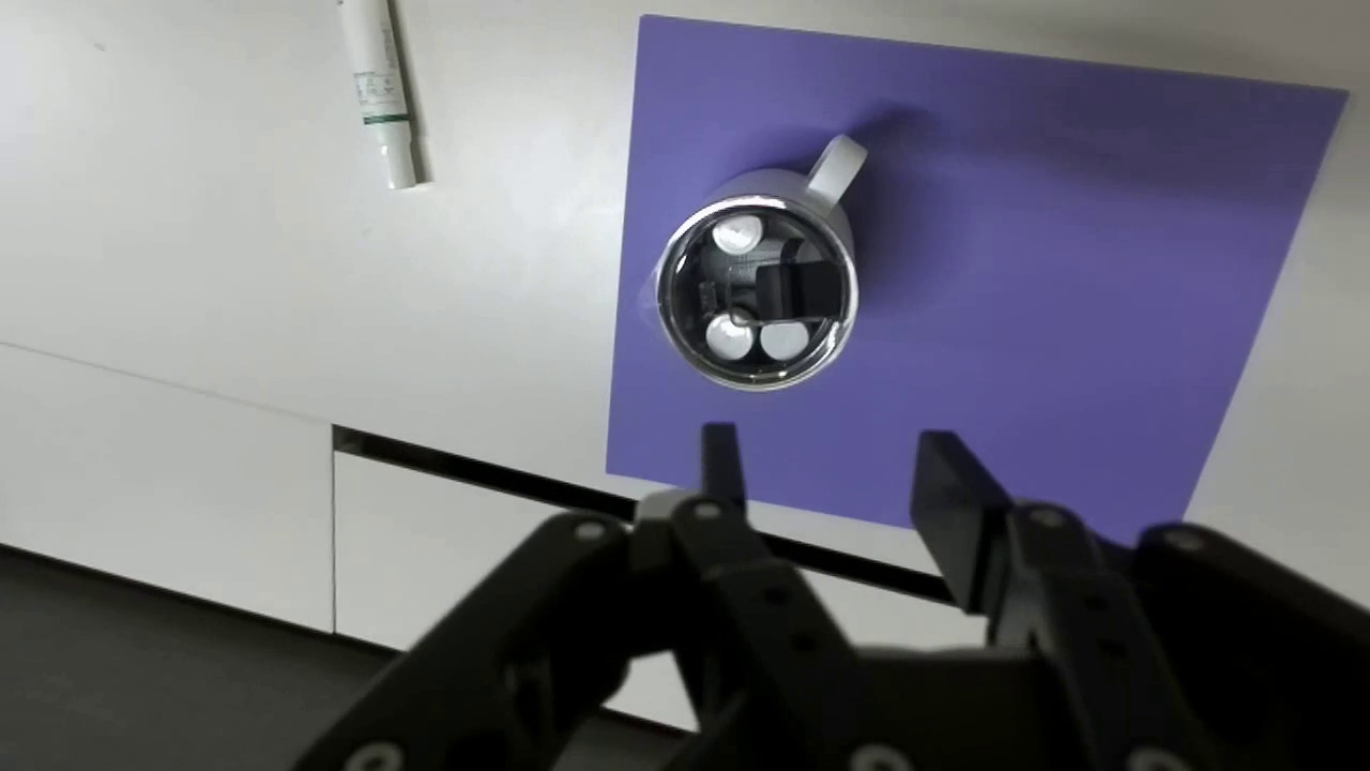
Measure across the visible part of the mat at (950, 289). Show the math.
Actual size ≈ 32.8 cm
Edges: (621, 254), (1260, 323)
Size in the image = √((1260 - 621)² + (323 - 254)²) = 643 px
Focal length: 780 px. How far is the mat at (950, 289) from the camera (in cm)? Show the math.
Depth = focal length × actual size / size in the image = 780 × 32.8 / 643 = 39.8 cm
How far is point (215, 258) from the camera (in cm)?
48.4
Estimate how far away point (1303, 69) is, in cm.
35.1
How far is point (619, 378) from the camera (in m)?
0.47
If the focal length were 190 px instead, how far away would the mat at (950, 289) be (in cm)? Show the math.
Depth = focal length × actual size / size in the image = 190 × 32.8 / 643 = 9.7 cm
